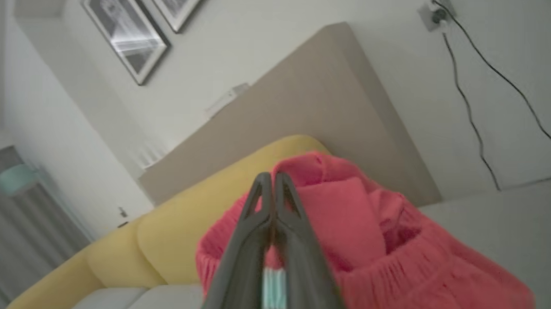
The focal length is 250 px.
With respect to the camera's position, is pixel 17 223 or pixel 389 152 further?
pixel 17 223

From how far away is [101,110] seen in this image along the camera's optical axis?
5.420 ft

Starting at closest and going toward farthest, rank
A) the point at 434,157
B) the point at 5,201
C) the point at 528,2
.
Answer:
the point at 528,2, the point at 434,157, the point at 5,201

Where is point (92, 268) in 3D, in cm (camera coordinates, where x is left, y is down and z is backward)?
(155.1, 97.2, -203.3)

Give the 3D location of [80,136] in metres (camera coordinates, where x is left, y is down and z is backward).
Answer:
(1.380, -0.127, -1.726)

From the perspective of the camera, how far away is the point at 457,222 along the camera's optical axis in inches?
19.78

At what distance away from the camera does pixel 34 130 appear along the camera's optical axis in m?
2.124

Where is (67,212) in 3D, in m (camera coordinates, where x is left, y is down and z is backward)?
(2.425, 0.673, -2.800)

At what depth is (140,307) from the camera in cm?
106.8

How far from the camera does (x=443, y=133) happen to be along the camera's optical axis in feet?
3.043

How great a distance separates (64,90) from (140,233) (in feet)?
3.515

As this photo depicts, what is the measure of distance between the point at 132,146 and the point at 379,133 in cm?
158.9

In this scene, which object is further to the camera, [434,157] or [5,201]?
[5,201]

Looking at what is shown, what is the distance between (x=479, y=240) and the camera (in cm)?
43.0

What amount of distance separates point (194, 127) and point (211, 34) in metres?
0.561

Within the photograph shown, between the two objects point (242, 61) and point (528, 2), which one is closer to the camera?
point (528, 2)

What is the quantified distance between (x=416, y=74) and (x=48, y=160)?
10.049 ft

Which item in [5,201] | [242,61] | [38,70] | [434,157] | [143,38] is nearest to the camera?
[434,157]

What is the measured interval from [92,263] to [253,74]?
6.664 feet

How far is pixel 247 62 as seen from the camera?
1179 mm

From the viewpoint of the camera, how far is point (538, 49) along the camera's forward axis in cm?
71.1

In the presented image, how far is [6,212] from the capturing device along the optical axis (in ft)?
8.057

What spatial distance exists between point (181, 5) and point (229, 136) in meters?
0.672
